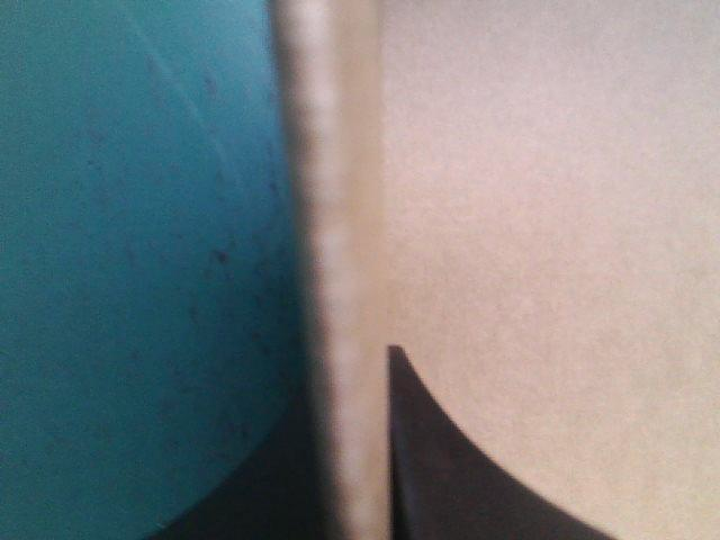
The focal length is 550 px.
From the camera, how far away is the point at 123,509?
18.5 cm

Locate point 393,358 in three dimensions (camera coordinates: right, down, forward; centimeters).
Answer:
(0.7, 2.3, 10.9)

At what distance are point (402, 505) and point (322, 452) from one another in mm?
17

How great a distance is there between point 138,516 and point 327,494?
148mm

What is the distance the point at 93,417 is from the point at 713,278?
0.197m

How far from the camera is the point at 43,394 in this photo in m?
0.178

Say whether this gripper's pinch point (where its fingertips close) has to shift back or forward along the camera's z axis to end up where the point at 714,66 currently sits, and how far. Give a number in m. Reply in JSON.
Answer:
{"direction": "forward", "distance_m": 0.039}

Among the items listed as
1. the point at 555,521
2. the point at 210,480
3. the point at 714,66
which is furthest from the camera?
the point at 210,480

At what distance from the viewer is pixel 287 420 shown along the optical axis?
87mm

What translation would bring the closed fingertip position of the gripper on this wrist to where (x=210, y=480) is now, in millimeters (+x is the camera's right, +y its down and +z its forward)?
(-49, 46, 62)

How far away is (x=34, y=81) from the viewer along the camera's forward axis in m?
0.162

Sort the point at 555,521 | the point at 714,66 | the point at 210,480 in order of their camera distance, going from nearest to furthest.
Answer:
the point at 555,521, the point at 714,66, the point at 210,480

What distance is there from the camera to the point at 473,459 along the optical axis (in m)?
0.075

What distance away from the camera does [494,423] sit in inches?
6.99

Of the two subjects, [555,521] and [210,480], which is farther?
[210,480]

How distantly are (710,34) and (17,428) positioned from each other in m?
0.240

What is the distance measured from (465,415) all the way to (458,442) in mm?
103

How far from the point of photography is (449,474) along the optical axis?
7.1 centimetres

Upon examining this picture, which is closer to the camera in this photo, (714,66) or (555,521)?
(555,521)

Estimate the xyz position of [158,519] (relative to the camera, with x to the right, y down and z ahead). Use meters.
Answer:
(-0.065, 0.091, 0.185)

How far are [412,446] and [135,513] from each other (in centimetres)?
14.7

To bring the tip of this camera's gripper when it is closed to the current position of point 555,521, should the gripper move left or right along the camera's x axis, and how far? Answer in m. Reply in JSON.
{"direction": "right", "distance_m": 0.019}

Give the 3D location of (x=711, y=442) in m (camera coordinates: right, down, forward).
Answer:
(0.113, 0.064, 0.178)

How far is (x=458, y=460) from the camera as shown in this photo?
7.4 centimetres

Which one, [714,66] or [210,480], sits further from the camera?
[210,480]

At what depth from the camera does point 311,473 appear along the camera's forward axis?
7.2 centimetres

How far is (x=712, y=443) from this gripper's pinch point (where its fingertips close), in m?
0.130
